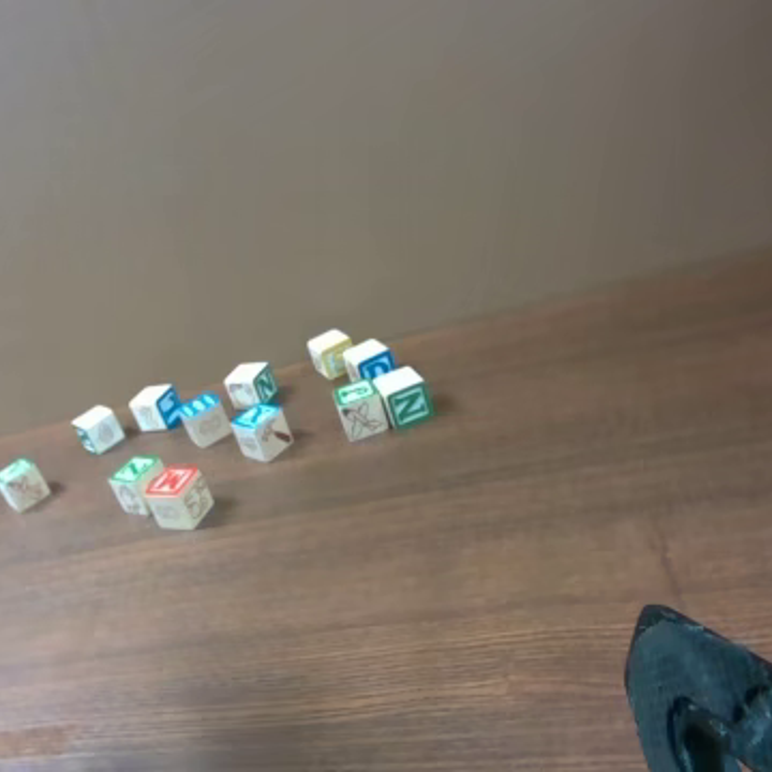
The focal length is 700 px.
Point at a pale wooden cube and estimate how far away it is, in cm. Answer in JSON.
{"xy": [140, 470], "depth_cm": 49.6}
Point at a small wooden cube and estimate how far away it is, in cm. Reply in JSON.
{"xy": [179, 494], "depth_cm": 45.2}
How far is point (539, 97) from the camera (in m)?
0.524
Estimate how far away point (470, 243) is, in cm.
58.2
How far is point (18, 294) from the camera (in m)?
0.659
